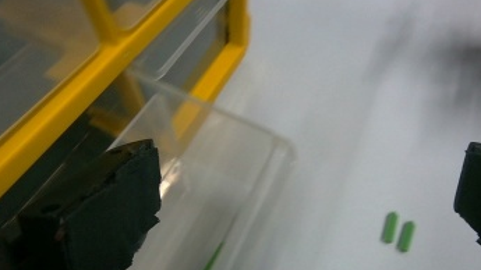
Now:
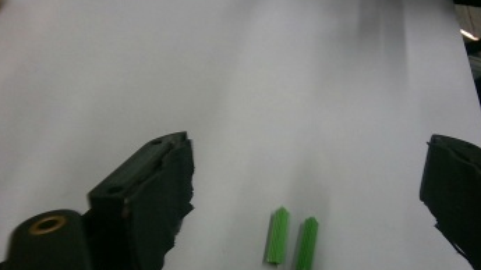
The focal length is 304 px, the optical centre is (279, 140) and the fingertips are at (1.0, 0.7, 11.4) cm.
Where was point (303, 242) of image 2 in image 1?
[405, 234]
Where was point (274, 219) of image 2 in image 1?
[388, 217]
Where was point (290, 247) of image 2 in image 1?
[397, 235]
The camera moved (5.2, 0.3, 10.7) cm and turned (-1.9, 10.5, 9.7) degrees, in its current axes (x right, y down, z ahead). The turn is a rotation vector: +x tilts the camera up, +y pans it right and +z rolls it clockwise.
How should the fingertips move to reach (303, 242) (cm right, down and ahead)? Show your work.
Same point in image 1: (405, 234)
Lens distortion: small
With the camera's turn undone = (405, 234) rotated by (1.9, -10.5, -9.7) degrees = (355, 201)
Shift in x = 355 - 303 = 52 px
Pixels from centre = 355 - 279 = 76 px
Depth = (focal length * move right - pixels from centre * move ahead) / shift = (304 * 5.2 - 76 * 10.7) / 52 = (1580.8 - 813.2) / 52 = 767.6 / 52 = 14.8 cm
Right of the camera = (x - centre x) * depth / focal length = (303 - 279) * 14.8 / 304 = 1.2 cm
Down from the camera = (y - centre y) * depth / focal length = (242 - 140) * 14.8 / 304 = 5.0 cm
From the fingertips = (right, down, depth) - fingertips = (1.2, 5.0, 14.8) - (1.0, 0.7, 11.4) = (0.2, 4.3, 3.4) cm
Would closing now pinch that exact spot? no
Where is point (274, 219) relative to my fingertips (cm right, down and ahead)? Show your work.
Same point in image 1: (388, 217)
Lens distortion: small
With the camera's turn undone = (388, 217) rotated by (1.9, -10.5, -9.7) degrees = (338, 189)
Shift in x = 338 - 274 = 64 px
Pixels from centre = 338 - 279 = 59 px
Depth = (focal length * move right - pixels from centre * move ahead) / shift = (304 * 5.2 - 59 * 10.7) / 64 = (1580.8 - 631.3) / 64 = 949.5 / 64 = 14.8 cm
Right of the camera = (x - centre x) * depth / focal length = (274 - 279) * 14.8 / 304 = -0.2 cm
Down from the camera = (y - centre y) * depth / focal length = (219 - 140) * 14.8 / 304 = 3.8 cm
From the fingertips = (right, down, depth) - fingertips = (-0.2, 3.8, 14.8) - (1.0, 0.7, 11.4) = (-1.2, 3.1, 3.4) cm
Would closing now pinch that exact spot? no
